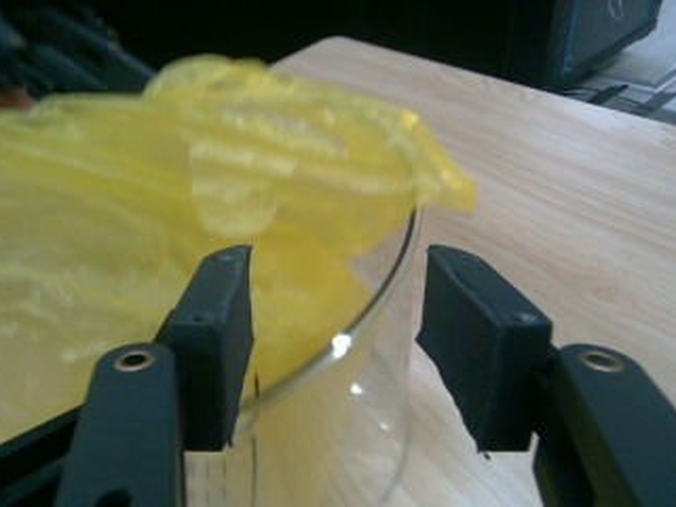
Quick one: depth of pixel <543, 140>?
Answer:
I'd estimate 0.411 metres.
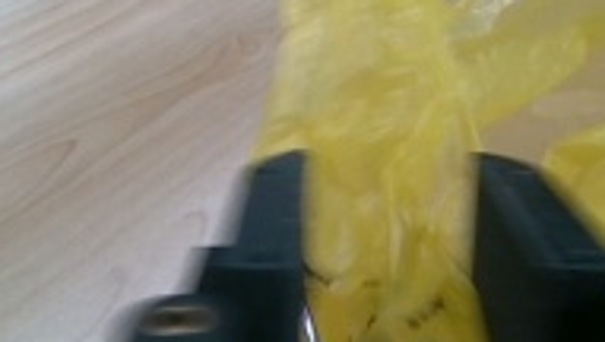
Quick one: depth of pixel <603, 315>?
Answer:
I'd estimate 0.076 metres.
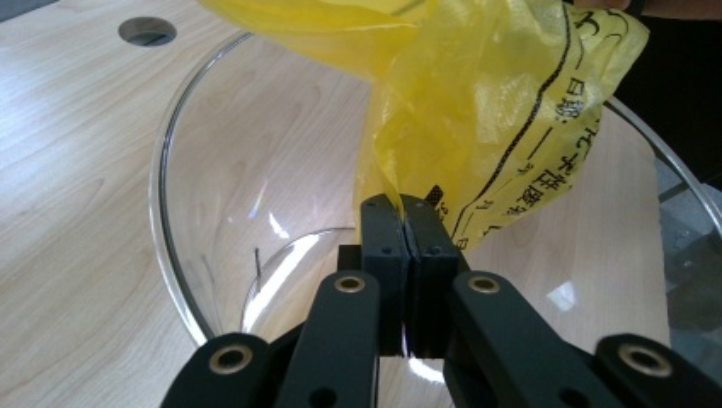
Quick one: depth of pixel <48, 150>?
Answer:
I'd estimate 0.255 metres.
